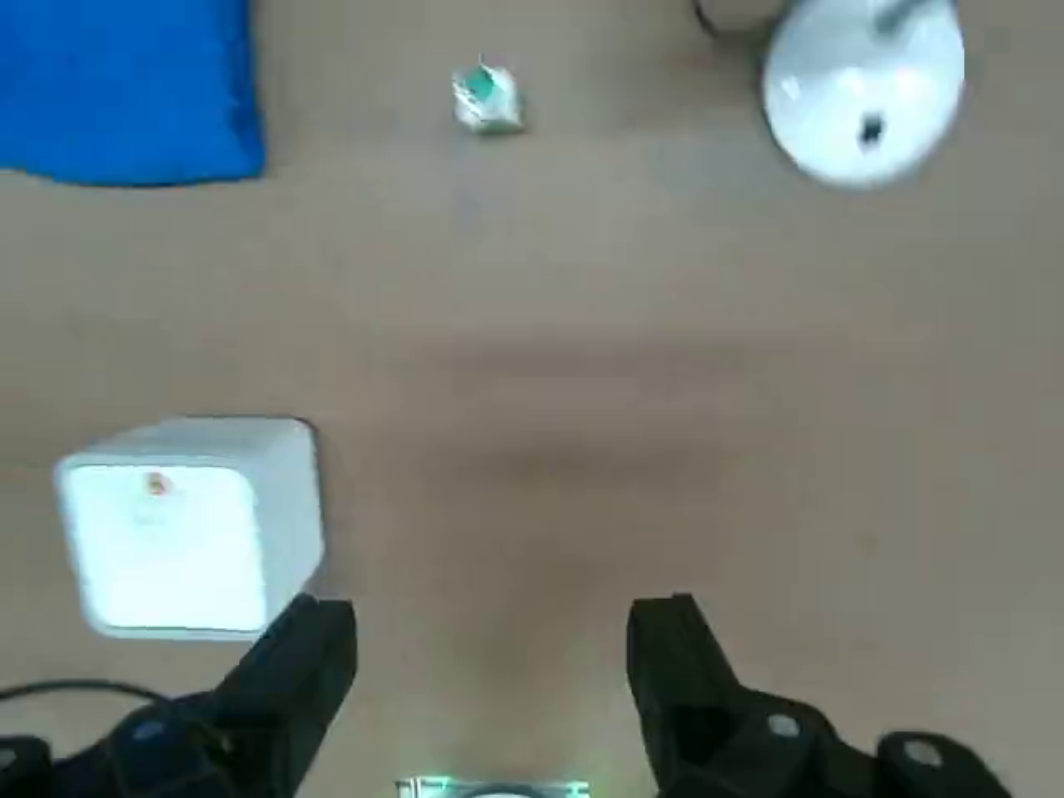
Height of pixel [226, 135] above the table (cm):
2.9
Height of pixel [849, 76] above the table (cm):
1.7
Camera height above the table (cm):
52.9
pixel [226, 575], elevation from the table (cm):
12.4
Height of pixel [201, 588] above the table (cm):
12.4
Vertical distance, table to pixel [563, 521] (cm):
0.0
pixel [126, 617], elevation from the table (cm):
12.6
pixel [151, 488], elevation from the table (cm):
12.4
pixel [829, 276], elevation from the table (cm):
0.0
